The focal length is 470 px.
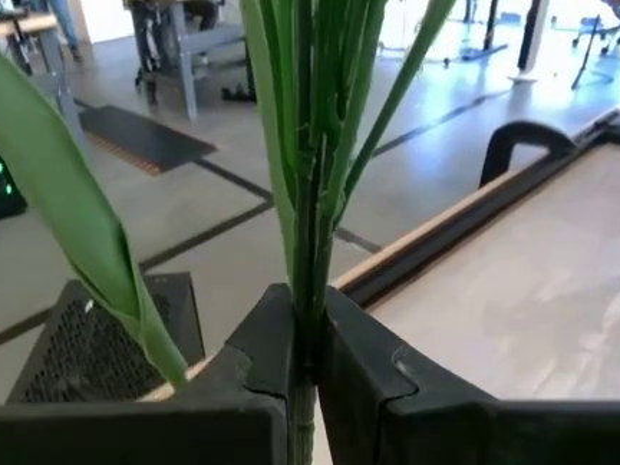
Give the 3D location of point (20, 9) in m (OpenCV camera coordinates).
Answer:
(-1.518, -1.174, 2.263)

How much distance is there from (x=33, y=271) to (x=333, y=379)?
6.869ft

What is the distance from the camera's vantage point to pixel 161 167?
8.659 feet

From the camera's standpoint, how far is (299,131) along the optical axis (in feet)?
0.284

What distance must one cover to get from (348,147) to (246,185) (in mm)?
2380

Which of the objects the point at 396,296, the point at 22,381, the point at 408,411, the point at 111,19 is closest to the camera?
the point at 408,411

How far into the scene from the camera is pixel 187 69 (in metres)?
3.146

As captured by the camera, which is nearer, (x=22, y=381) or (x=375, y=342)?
(x=375, y=342)

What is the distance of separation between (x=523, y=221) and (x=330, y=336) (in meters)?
0.486

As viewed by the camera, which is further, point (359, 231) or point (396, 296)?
point (359, 231)

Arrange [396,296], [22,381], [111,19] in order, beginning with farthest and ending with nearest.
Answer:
[111,19]
[22,381]
[396,296]

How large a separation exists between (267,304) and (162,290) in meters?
0.789

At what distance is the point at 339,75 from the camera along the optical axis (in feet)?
0.271

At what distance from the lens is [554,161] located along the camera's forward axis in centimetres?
60.8

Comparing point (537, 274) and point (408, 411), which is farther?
point (537, 274)

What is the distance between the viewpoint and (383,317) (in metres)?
0.397

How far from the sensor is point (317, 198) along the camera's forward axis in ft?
0.300

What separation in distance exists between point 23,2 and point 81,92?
5.443 feet

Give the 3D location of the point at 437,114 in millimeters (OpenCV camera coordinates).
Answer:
(866, -820, 3306)

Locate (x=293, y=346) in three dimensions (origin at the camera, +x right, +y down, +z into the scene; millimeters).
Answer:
(-3, 19, 78)

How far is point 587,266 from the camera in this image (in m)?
0.450

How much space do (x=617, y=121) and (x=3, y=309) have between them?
189.1cm

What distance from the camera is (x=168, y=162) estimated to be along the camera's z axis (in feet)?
8.838
